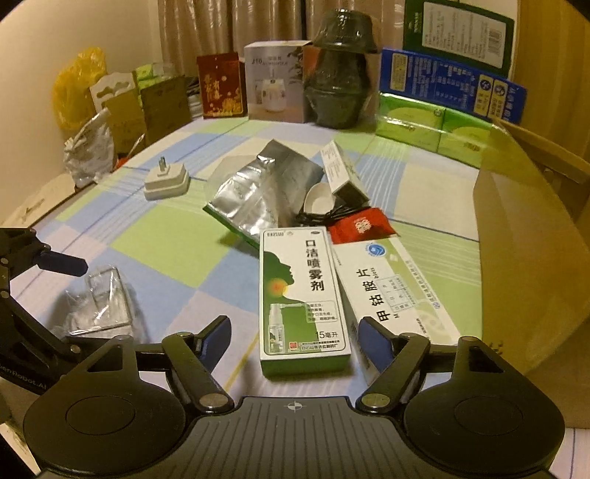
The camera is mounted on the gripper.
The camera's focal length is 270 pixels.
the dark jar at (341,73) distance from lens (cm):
42.6
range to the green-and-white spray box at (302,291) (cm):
18.2
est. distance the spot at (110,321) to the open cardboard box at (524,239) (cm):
30.4
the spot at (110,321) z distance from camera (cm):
16.7
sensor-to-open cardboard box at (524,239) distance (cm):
14.5
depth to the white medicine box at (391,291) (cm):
19.2
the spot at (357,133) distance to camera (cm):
49.8
